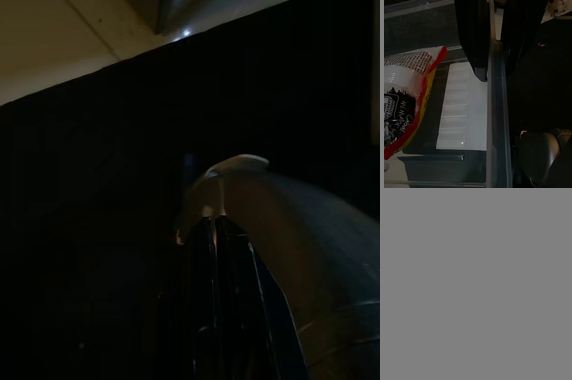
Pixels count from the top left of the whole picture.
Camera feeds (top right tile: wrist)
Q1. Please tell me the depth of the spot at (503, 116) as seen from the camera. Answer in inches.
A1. 3

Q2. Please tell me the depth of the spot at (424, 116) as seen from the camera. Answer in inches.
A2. 5

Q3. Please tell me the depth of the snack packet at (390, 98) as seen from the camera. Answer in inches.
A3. 4

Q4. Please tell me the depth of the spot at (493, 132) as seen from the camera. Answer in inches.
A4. 3

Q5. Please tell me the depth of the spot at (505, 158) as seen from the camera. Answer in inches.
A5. 3

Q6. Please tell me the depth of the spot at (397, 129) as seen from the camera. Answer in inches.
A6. 4

